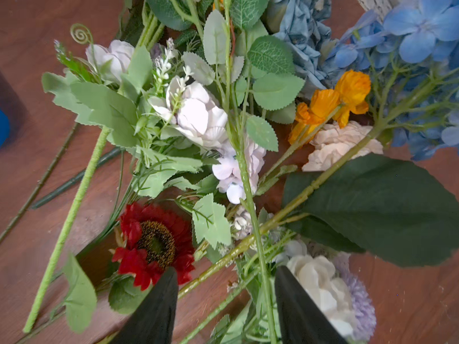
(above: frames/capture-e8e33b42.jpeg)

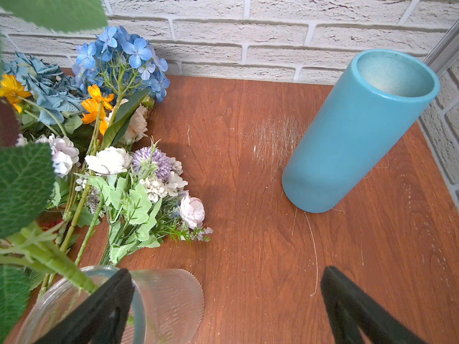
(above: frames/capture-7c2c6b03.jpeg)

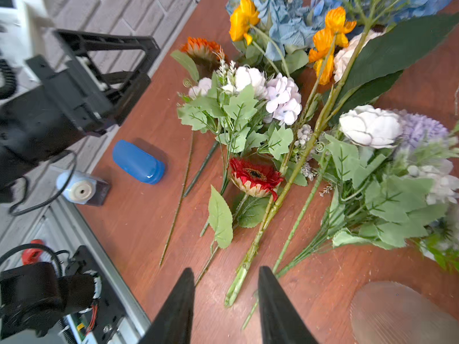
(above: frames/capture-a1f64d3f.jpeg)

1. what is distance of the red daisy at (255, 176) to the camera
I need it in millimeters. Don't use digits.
two hundred ninety-eight millimetres
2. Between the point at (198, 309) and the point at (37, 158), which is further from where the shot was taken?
the point at (198, 309)
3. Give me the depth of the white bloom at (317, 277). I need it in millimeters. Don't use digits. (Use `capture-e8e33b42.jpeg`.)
one hundred fifty-three millimetres
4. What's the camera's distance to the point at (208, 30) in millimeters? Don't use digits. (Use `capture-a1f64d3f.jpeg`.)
five hundred seven millimetres
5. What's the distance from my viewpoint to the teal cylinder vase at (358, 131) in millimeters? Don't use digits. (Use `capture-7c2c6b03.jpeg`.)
one hundred eighty-four millimetres
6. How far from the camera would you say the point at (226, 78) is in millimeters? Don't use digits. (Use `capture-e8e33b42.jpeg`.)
one hundred fifty-seven millimetres
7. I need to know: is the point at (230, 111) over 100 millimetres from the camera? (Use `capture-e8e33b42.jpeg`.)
yes
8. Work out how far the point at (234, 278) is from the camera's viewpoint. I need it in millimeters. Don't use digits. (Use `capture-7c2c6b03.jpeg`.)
two hundred ninety-one millimetres
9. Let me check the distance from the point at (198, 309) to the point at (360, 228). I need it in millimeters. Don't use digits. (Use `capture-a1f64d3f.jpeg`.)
two hundred sixty-three millimetres
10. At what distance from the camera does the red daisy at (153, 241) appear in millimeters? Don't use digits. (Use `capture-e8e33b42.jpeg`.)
one hundred ninety-eight millimetres
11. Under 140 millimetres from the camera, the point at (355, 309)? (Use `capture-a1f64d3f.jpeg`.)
no
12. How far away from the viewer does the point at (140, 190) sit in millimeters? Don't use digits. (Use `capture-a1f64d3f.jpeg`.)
four hundred thirty-nine millimetres
